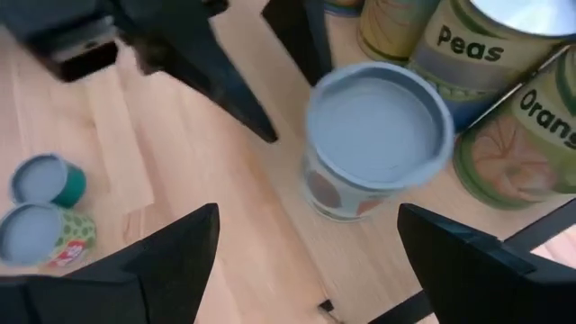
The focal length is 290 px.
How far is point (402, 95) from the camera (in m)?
0.14
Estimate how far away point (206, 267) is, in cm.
9.3
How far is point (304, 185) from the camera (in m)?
0.19
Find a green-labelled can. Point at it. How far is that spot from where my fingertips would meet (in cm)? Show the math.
Where the fingertips would meet: pixel (313, 214), depth ≈ 10.9 cm
Green-labelled can: pixel (47, 232), depth ≈ 28.7 cm
Forward = object depth − fingertip depth = 28.7 − 10.9 = 17.8 cm
Right of the fingertips ≈ -24.6 cm
Down from the fingertips ≈ 4.9 cm
Total distance = √(forward² + right² + down²) = √(17.8² + (-24.6)² + 4.9²) = 30.8 cm
